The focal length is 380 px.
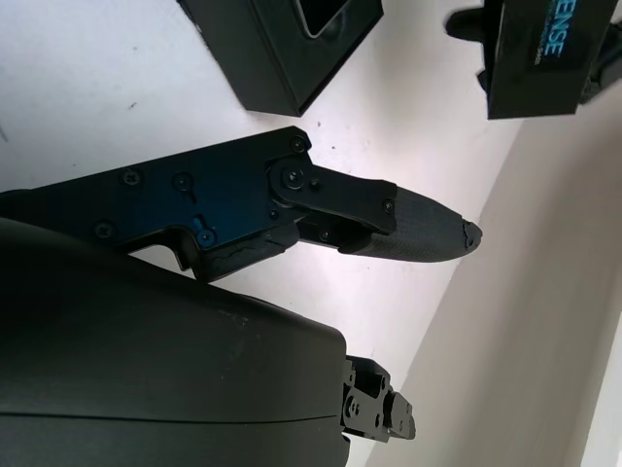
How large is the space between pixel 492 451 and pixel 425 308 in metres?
0.298

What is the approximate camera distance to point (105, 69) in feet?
0.458

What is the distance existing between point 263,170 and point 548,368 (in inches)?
33.61

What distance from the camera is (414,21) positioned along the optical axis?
1.033 ft

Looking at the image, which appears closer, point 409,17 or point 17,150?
point 17,150

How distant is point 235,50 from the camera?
0.528 ft

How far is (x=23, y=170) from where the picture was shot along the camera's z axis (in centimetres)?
12.8

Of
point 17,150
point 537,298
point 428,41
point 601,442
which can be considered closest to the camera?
point 17,150

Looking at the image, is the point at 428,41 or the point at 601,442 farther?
the point at 601,442

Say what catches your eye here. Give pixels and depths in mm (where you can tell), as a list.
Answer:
- lid [544,53]
- box [287,43]: 156 mm

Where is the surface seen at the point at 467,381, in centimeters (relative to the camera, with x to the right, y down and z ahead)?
(28.9, 28.7, 73.8)

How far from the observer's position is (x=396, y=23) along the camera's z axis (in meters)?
0.293

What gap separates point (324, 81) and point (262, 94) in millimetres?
30

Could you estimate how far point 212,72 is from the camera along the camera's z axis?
17.7 centimetres

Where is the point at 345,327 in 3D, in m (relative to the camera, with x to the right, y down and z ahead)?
(0.027, 0.096, 0.393)

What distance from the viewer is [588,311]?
2.503ft

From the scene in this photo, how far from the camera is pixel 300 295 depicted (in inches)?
11.86
